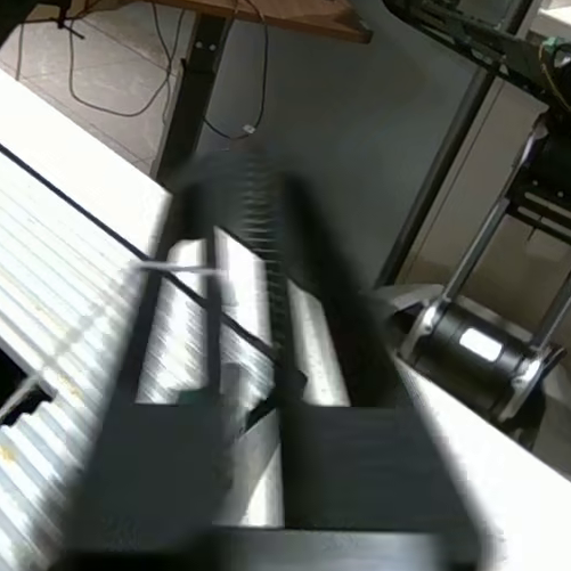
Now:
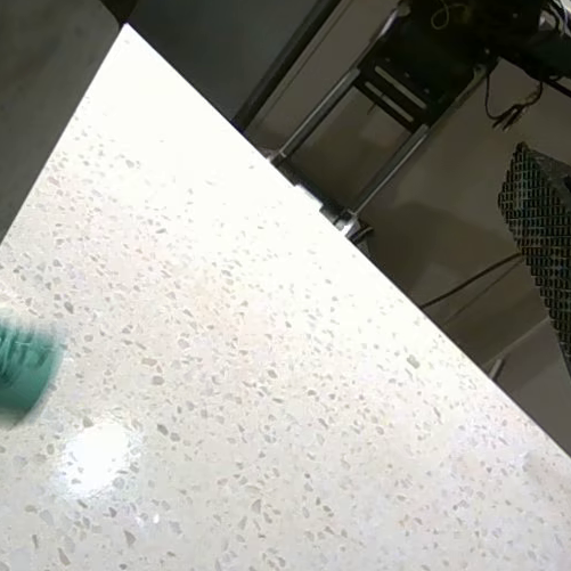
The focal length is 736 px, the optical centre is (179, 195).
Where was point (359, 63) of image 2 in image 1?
[506, 192]
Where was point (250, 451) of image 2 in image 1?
out of view
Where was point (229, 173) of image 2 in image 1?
hidden
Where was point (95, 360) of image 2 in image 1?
out of view
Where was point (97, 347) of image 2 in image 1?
out of view
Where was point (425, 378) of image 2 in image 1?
out of view
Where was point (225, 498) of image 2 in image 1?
out of view
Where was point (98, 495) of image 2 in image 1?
out of view
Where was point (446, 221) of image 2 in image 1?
out of view
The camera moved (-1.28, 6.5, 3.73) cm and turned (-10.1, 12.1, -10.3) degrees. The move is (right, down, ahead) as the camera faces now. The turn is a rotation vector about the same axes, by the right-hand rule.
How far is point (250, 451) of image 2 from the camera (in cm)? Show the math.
In image 1: out of view, so can't triangulate
Estimated depth ≈ 25.6 cm
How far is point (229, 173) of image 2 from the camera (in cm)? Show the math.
In image 1: hidden, so can't triangulate
Estimated depth ≈ 37.6 cm
